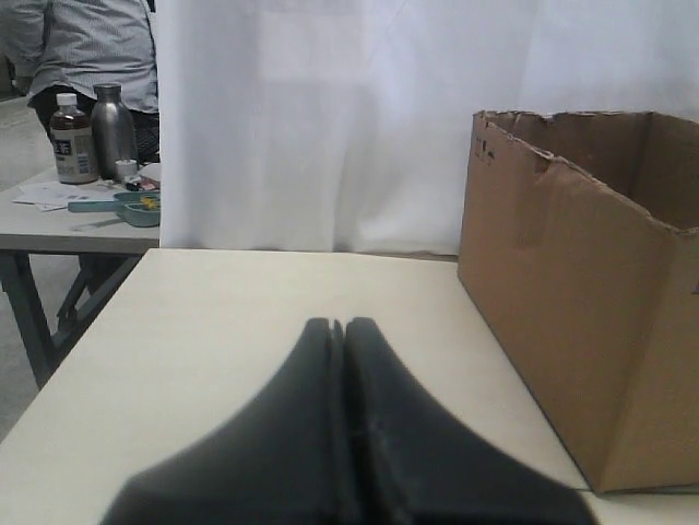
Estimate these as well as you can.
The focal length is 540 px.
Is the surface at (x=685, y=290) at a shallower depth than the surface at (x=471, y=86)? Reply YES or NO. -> YES
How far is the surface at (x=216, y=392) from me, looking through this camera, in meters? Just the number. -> 0.450
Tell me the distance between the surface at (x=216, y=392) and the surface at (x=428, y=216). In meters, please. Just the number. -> 0.361
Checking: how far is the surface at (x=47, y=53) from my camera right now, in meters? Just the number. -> 1.064
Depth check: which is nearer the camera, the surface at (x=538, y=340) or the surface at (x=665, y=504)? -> surface at (x=665, y=504)
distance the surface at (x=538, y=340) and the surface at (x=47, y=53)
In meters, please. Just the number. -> 1.068
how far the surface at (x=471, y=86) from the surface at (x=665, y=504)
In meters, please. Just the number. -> 0.451
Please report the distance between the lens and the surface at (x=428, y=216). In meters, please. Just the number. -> 0.695
